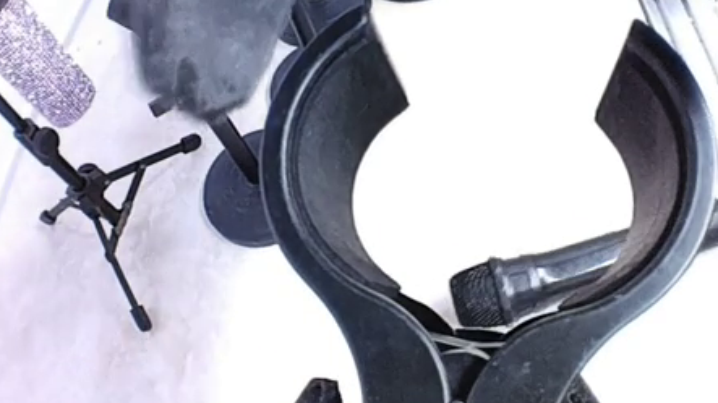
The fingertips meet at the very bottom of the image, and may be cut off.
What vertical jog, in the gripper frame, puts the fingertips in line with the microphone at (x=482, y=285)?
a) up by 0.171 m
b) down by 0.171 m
b
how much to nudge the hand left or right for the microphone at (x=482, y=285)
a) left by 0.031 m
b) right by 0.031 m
b
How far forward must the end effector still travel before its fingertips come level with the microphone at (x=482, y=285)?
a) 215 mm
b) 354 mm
a
